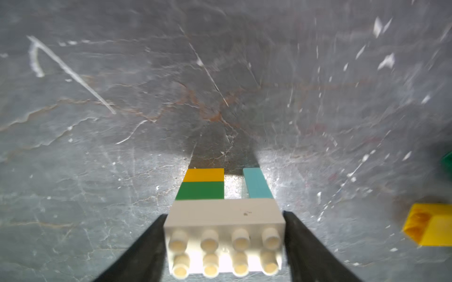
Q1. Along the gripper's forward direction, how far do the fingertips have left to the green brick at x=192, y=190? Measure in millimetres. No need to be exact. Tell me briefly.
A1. 20 millimeters in the pointing direction.

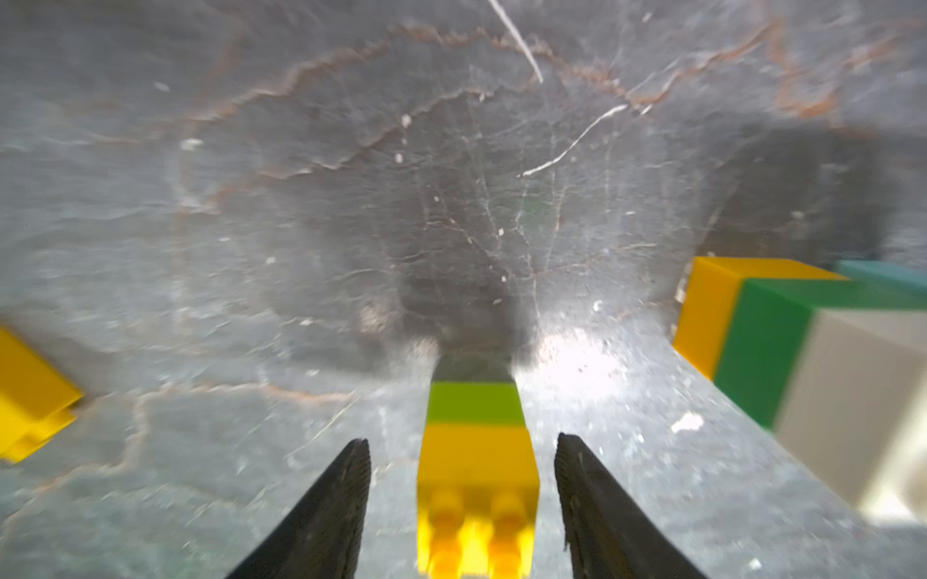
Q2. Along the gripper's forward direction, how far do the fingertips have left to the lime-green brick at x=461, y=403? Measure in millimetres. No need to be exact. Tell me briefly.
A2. 16 millimeters in the pointing direction.

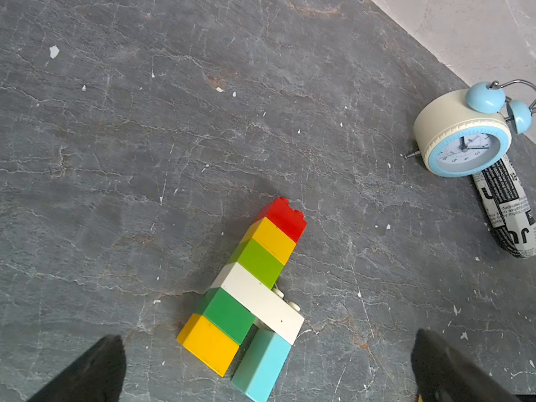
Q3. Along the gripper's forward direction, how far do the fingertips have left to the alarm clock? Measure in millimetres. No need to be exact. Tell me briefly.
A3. 230 millimeters in the pointing direction.

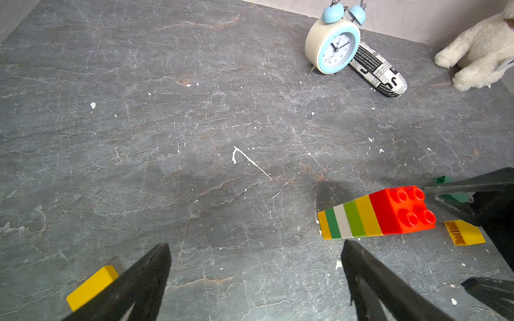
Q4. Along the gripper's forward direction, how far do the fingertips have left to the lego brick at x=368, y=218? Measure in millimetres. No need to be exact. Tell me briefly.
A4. 56 millimeters in the pointing direction.

